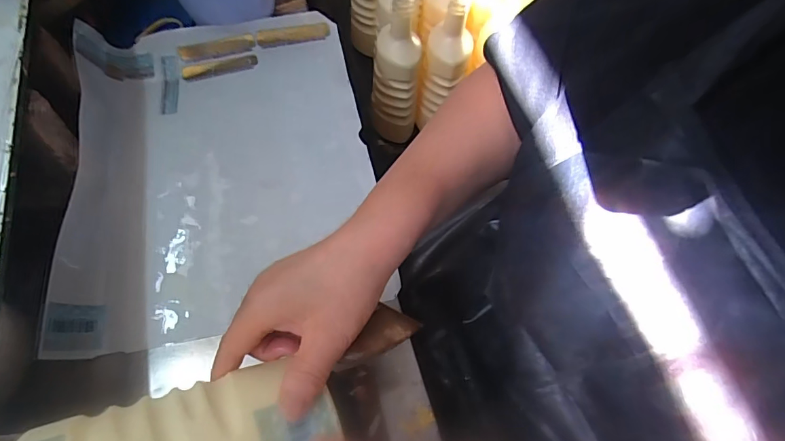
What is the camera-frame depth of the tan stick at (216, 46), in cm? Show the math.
Edge pixels: (179, 56), (254, 40)
True span across the view ≈ 9.3 cm
Apparent span = √((254 - 179)² + (56 - 40)²) = 77 px
Focal length ≈ 440 px
Distance = focal length × true span / apparent span = 440 × 9.3 / 77 = 53.1 cm
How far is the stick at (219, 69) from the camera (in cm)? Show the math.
Edge pixels: (181, 74), (257, 61)
True span across the view ≈ 9.7 cm
Apparent span = √((257 - 181)² + (74 - 61)²) = 77 px
Distance = focal length × true span / apparent span = 440 × 9.7 / 77 = 55.4 cm
